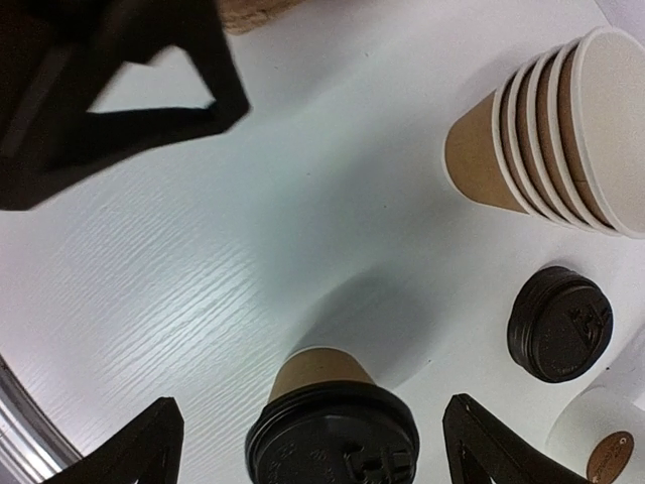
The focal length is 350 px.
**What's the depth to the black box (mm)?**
I can't see the black box here.

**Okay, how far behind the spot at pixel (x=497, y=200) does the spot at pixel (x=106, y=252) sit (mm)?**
41 mm.

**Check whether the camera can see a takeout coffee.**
Yes.

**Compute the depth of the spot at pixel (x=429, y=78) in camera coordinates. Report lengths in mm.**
224 mm.

